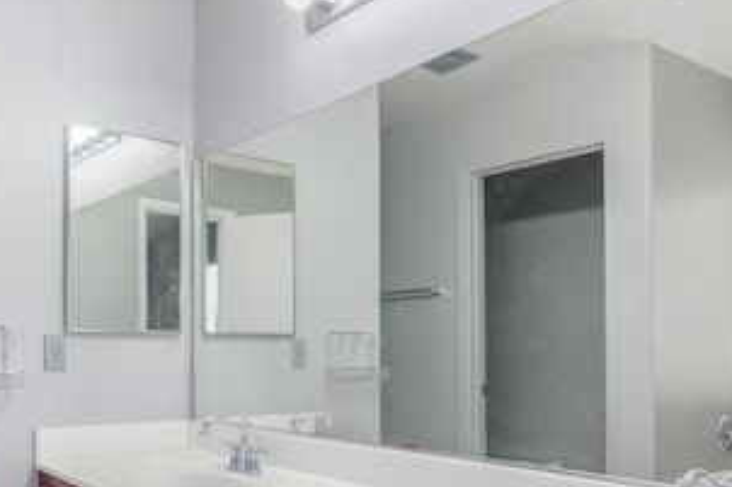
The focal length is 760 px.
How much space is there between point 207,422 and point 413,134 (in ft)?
3.84

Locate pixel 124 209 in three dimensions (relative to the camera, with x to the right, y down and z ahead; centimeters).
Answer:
(-80, -11, 249)

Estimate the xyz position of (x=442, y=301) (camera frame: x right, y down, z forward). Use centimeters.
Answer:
(18, 15, 186)

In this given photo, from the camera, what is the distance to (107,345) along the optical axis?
2404 millimetres

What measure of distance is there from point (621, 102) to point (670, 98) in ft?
0.30

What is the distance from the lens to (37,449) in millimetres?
2209

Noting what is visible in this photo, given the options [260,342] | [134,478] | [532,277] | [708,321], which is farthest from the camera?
[260,342]

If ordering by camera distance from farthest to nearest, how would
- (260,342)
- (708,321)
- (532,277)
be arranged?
1. (260,342)
2. (532,277)
3. (708,321)

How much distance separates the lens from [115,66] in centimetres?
256

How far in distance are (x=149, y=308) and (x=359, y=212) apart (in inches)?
34.1

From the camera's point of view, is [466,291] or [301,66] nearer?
[466,291]

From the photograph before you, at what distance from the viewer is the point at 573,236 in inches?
63.8

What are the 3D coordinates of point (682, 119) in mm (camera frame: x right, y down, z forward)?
(562, -212, 1498)

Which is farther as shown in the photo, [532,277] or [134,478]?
[134,478]

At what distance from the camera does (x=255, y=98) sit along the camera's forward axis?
246 cm

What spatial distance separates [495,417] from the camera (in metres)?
1.69

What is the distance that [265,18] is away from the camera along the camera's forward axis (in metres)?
2.44

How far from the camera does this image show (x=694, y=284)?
1.42 metres

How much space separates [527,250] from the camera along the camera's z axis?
1707mm

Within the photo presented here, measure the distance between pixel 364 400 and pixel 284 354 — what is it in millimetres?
372

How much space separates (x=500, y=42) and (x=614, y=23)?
25 centimetres

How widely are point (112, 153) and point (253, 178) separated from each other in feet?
1.59
